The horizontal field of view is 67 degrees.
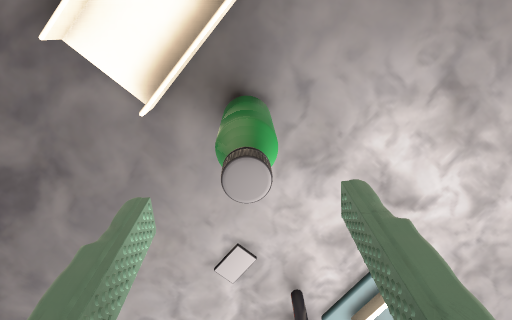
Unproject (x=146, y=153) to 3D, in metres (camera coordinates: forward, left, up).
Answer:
(0.330, 0.094, 0.006)

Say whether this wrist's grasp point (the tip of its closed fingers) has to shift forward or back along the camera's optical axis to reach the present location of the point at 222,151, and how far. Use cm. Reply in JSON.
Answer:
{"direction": "forward", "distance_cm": 5.7}

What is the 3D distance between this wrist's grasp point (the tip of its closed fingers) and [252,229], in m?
0.194

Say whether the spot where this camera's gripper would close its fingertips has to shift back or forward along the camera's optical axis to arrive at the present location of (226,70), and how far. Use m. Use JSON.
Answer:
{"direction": "forward", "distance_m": 0.143}

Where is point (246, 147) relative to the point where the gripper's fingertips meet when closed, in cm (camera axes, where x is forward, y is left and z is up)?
(3.2, 0.1, 2.7)

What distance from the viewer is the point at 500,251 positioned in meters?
0.370

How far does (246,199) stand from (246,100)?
117mm

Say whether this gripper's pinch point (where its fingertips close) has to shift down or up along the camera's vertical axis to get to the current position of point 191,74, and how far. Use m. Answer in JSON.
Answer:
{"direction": "up", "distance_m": 0.089}

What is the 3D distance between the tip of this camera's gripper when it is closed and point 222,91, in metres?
0.168

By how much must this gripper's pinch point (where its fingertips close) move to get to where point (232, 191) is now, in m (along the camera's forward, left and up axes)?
(0.025, 0.008, 0.004)

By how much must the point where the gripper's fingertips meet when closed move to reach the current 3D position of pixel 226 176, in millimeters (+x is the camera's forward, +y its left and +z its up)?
(22, 11, 12)

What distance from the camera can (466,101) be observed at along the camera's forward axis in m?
0.322

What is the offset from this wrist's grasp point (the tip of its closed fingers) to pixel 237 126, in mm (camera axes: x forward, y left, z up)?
(61, 7, 40)

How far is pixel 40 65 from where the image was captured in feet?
1.001

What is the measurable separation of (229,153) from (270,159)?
0.033 m

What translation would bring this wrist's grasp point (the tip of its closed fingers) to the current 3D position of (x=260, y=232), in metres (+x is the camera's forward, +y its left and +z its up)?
(0.190, -0.008, -0.047)

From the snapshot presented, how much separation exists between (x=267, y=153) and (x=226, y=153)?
2.3cm

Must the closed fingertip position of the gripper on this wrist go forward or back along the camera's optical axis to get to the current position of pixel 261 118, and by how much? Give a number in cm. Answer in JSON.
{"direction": "forward", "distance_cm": 7.5}

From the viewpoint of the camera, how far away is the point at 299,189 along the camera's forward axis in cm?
34.4

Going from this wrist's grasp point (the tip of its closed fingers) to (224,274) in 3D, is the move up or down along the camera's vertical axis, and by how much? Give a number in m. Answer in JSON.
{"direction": "down", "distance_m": 0.089}
